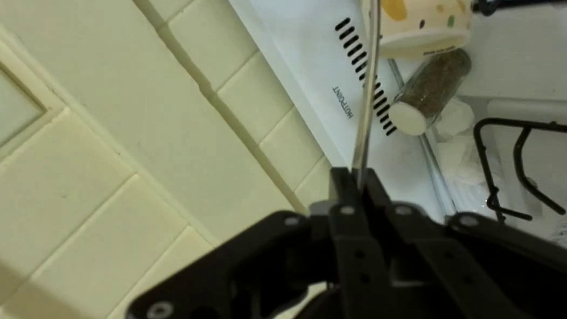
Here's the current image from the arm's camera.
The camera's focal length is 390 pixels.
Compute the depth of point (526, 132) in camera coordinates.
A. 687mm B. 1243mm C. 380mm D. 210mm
C.
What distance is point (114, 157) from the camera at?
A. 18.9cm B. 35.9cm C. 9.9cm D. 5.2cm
B.
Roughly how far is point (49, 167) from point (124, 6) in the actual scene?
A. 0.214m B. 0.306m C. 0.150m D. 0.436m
C.
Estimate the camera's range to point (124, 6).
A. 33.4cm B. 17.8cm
A.
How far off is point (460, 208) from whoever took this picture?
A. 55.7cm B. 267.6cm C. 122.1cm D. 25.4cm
A.
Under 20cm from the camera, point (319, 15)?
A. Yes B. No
B.
